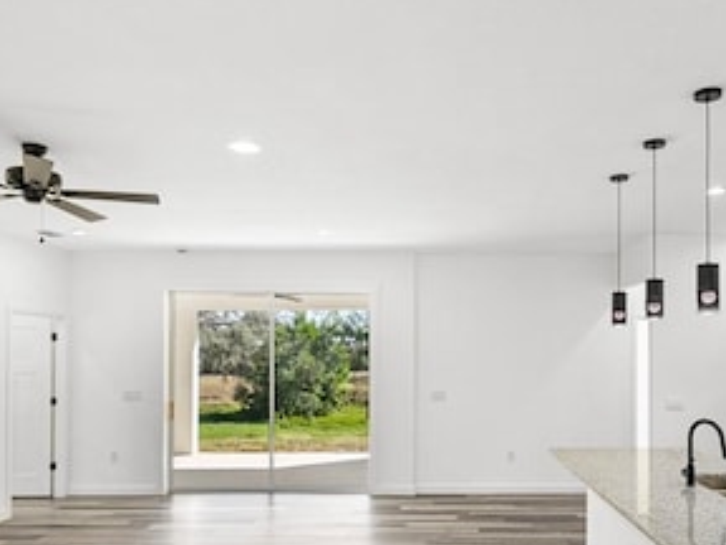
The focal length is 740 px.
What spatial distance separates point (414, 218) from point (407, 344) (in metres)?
2.28

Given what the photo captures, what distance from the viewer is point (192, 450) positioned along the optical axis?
353 inches

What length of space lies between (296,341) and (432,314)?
5.25 ft

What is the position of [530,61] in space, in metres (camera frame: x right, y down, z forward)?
(0.67, -0.80, 2.98)

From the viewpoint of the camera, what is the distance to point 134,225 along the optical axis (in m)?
6.84

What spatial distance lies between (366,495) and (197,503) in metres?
1.77

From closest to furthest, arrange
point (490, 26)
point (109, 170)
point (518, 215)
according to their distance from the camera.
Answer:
point (490, 26)
point (109, 170)
point (518, 215)

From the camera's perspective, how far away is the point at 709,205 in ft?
18.0

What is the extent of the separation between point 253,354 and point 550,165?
16.6ft

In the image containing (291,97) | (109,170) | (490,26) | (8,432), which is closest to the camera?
(490,26)

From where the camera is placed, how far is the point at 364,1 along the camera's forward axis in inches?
100

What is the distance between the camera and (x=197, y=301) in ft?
29.3

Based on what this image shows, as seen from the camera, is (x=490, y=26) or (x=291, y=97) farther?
(x=291, y=97)

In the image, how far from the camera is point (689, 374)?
690 centimetres

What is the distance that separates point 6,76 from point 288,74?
1.16m

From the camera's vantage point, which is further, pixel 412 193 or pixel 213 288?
pixel 213 288

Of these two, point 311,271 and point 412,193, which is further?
point 311,271

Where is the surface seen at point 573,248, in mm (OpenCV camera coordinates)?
(2259, -223, 7793)

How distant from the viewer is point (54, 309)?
8163mm

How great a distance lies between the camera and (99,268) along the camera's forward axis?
8.60 meters

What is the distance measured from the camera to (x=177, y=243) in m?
7.90

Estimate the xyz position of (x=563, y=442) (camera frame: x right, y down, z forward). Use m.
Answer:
(2.27, 1.93, 7.98)

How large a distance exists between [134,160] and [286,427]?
182 inches
